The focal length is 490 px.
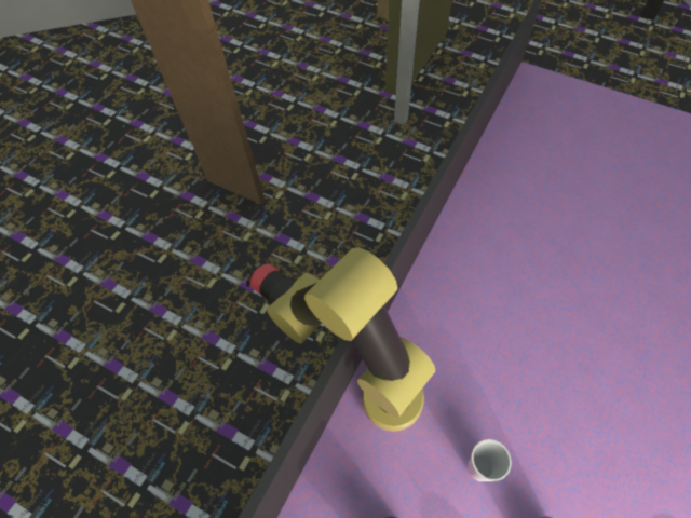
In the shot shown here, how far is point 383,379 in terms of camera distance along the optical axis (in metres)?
0.916

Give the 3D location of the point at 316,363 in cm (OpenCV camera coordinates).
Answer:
(-10.8, 39.6, 186.4)

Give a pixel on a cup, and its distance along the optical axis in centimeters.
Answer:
(489, 461), 104.5 centimeters

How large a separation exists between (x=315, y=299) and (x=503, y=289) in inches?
26.17

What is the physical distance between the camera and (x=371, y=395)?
0.973 metres

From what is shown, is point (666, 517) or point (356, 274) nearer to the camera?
point (356, 274)

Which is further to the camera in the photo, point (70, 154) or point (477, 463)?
point (70, 154)

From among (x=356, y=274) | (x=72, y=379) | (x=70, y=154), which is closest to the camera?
(x=356, y=274)

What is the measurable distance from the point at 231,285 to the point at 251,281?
3.098ft

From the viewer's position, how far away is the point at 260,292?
1.132 m

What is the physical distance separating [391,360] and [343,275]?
206mm

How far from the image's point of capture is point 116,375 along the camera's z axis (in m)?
1.872

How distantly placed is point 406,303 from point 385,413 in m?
0.294

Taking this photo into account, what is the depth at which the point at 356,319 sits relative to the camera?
2.535 feet

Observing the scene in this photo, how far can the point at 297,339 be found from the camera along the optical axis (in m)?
1.077

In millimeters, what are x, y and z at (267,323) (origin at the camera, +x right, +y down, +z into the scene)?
(-310, 255, 1957)

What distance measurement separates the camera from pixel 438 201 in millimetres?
1277

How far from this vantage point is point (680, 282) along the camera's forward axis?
1252mm
